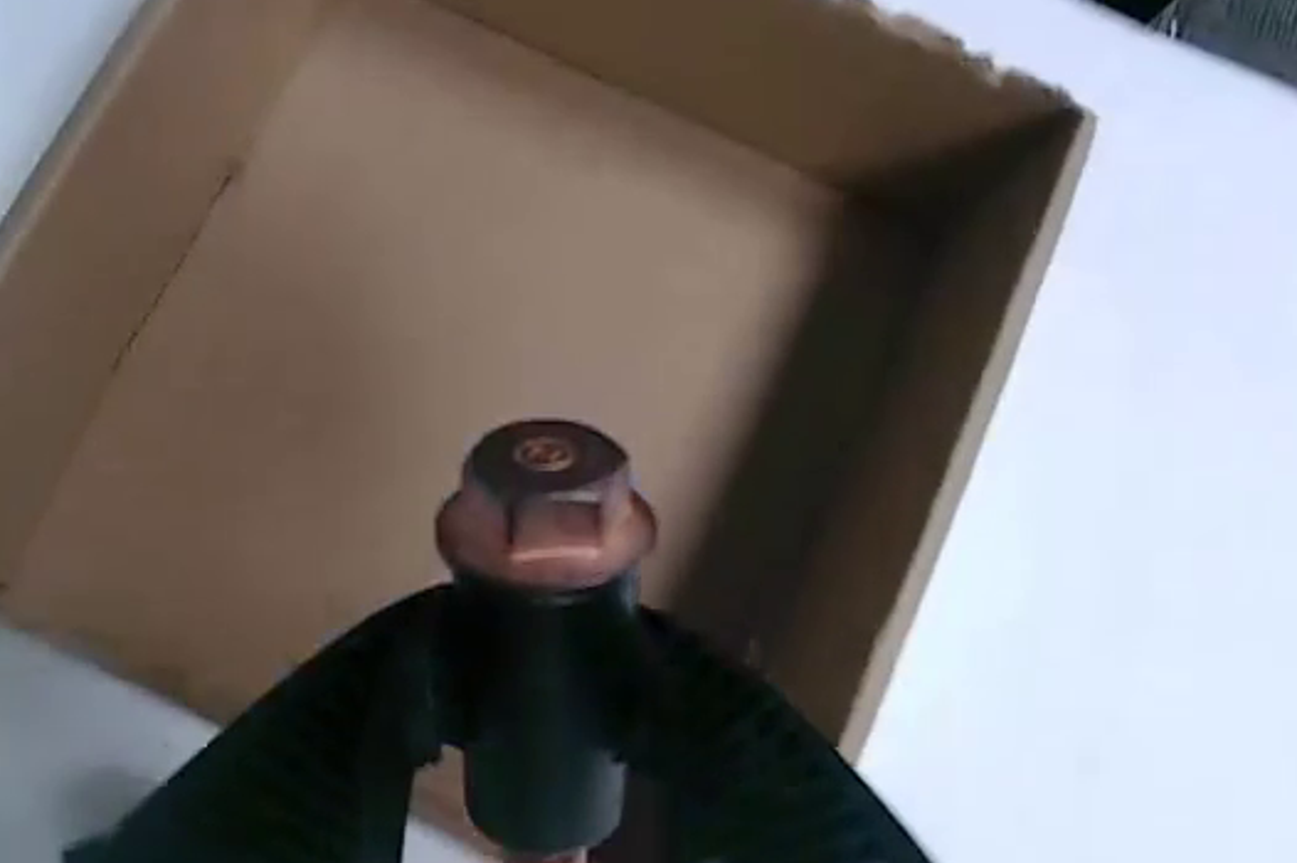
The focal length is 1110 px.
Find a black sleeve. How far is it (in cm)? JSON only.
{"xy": [538, 768], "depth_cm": 12.6}
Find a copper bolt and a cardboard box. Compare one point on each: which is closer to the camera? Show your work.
Copper bolt: at (543, 496), depth ≈ 11.1 cm
Cardboard box: at (390, 250), depth ≈ 23.6 cm
Depths: 11.1 < 23.6
Closer: copper bolt
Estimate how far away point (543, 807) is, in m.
0.129
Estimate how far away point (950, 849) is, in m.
0.213
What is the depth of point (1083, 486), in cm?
23.5
